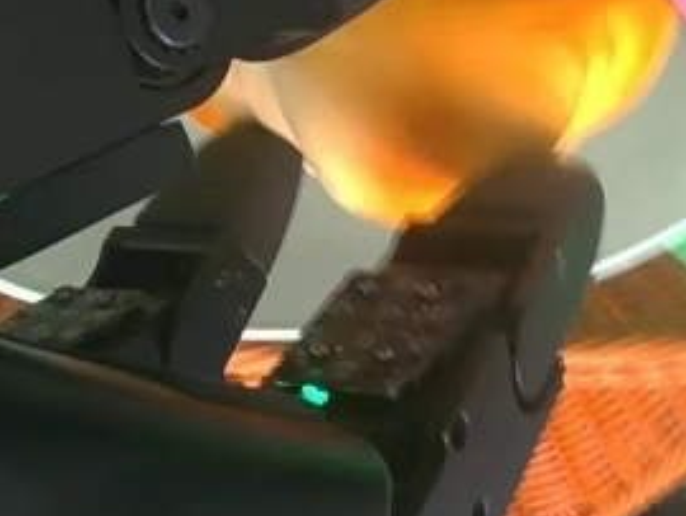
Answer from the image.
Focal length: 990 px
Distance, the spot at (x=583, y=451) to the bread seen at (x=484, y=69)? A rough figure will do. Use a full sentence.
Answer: The real-world distance between the spot at (x=583, y=451) and the bread seen at (x=484, y=69) is approximately 312 mm.
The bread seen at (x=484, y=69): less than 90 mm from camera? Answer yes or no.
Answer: no
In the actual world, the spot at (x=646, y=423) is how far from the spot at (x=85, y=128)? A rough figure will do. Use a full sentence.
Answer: The spot at (x=646, y=423) and the spot at (x=85, y=128) sit about 336 mm from each other.
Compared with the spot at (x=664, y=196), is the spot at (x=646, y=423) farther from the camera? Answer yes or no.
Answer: yes
